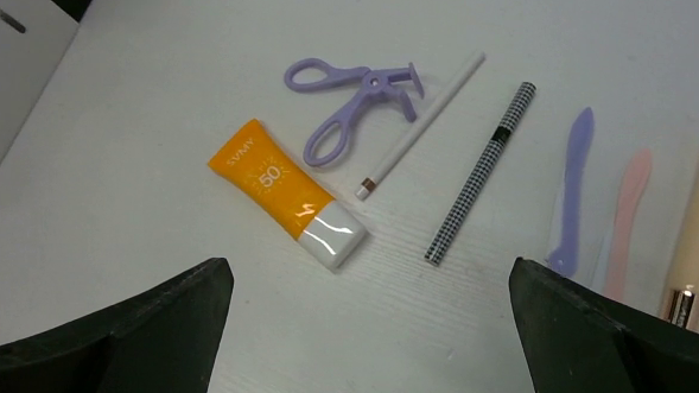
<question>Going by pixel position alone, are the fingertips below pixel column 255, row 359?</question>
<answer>No</answer>
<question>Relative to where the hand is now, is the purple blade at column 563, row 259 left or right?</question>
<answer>Right</answer>
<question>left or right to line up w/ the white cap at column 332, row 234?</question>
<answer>Left</answer>
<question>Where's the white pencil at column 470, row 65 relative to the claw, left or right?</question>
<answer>Right</answer>
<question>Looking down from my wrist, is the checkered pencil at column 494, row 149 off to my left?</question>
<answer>No</answer>
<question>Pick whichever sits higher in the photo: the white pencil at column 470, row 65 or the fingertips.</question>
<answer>The white pencil at column 470, row 65</answer>
